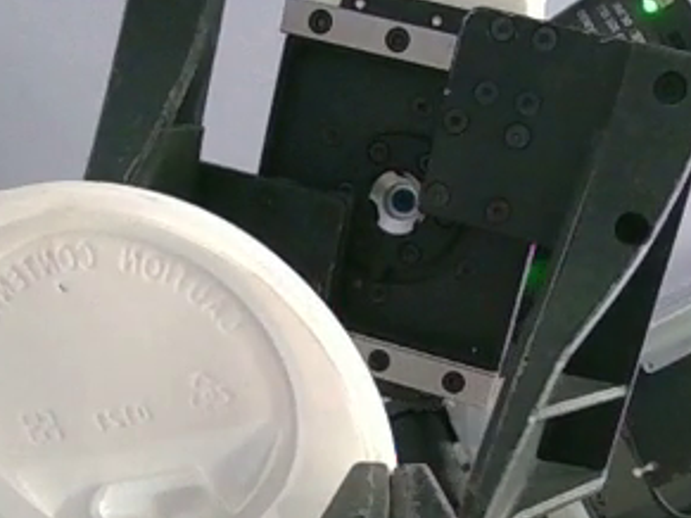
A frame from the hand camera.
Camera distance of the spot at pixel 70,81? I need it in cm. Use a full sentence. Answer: The spot at pixel 70,81 sits 75.5 centimeters from the camera.
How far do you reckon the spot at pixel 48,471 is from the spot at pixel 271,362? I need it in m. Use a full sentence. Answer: A string stretched from the spot at pixel 48,471 to the spot at pixel 271,362 would measure 0.039 meters.
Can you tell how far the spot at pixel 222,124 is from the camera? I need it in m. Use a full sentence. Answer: The z-distance from the camera to the spot at pixel 222,124 is 0.785 meters.
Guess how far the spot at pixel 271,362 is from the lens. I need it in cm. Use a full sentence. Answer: The range from the camera to the spot at pixel 271,362 is 15.1 centimeters.
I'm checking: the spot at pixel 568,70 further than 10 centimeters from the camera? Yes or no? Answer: yes
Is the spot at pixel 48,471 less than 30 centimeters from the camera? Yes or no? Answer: yes
